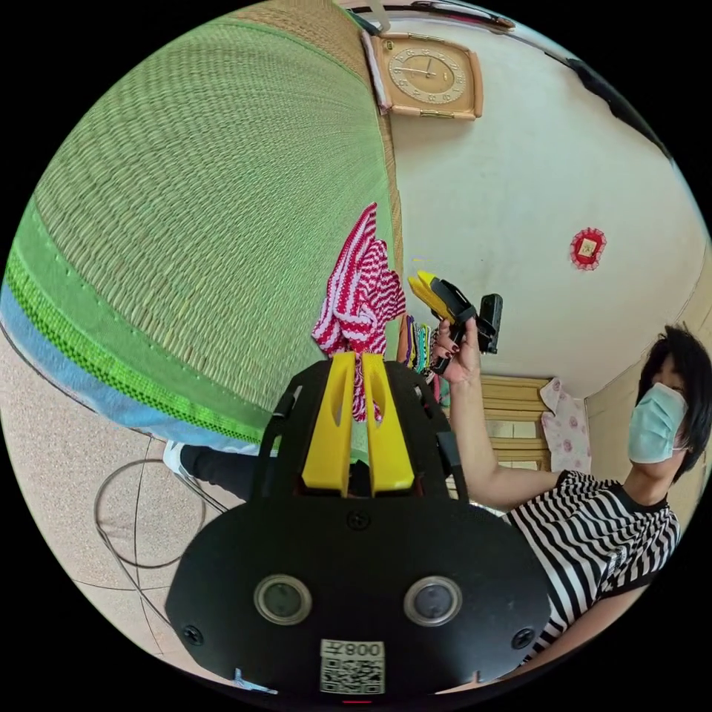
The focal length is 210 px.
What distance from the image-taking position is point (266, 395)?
19.1cm

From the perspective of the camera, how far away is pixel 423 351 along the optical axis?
4.611ft
